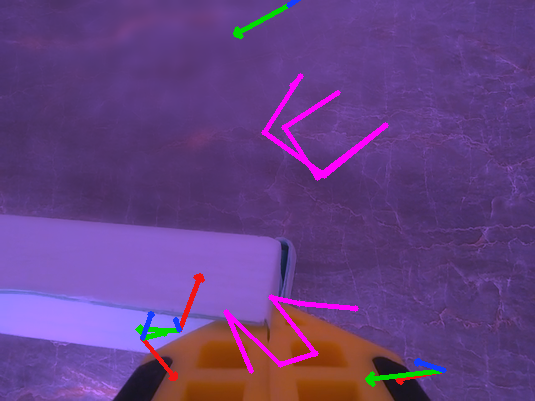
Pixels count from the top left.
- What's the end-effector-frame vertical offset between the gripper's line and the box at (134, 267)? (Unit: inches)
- Aligning the fingers with the box at (134, 267), as seen in the wrist camera, takes a vertical move of 0.6 inches up.
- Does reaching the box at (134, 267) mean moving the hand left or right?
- To reach the box at (134, 267), the hand has to go left.
